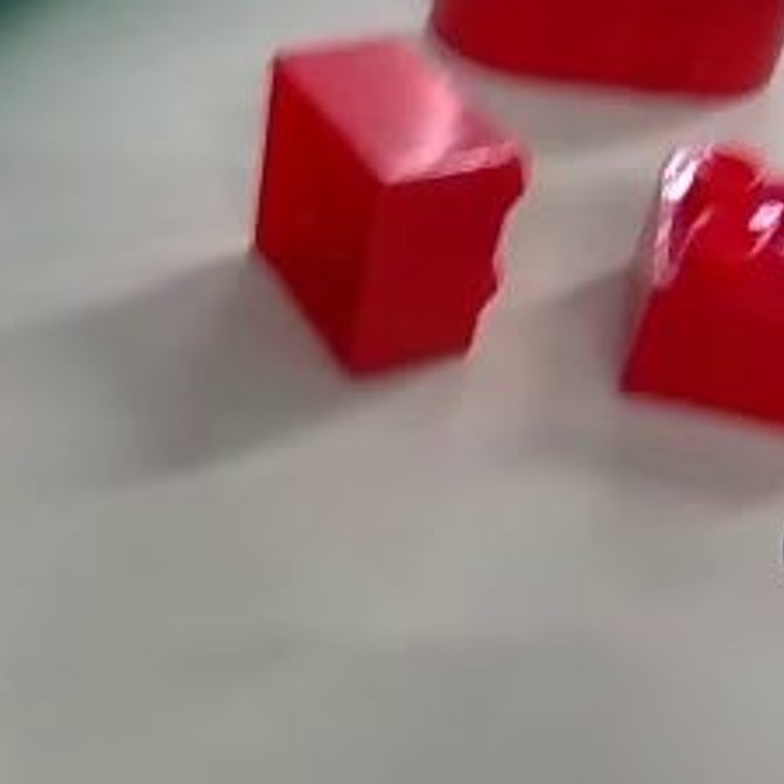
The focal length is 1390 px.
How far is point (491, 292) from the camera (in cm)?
18.1
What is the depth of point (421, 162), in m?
0.16
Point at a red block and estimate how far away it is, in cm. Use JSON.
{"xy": [390, 183], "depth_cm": 16.2}
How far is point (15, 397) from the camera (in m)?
0.17
